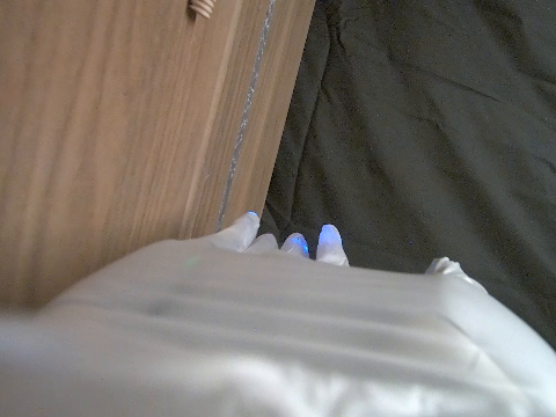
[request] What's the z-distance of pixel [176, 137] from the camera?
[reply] 0.185 m from the camera.
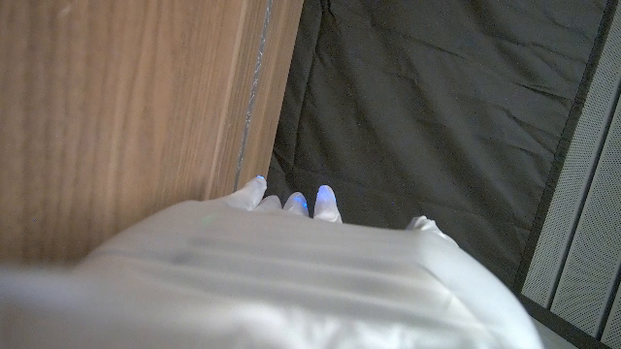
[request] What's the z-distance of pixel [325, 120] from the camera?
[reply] 0.565 m from the camera.
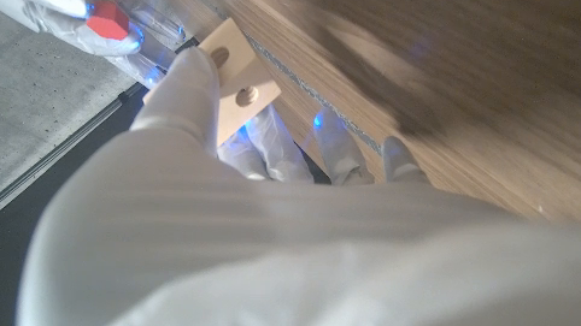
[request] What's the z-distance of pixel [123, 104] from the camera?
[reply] 0.825 m from the camera.
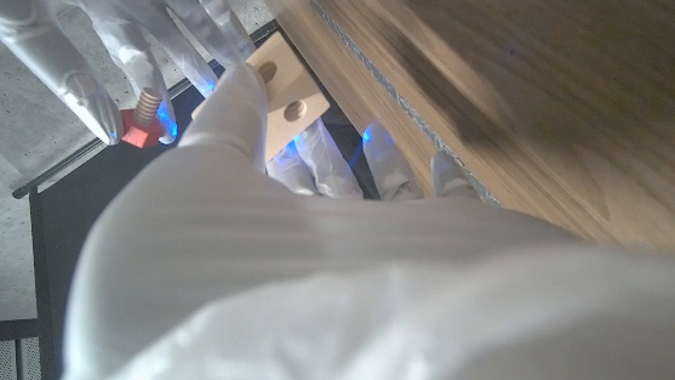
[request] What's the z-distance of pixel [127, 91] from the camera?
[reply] 0.772 m from the camera.
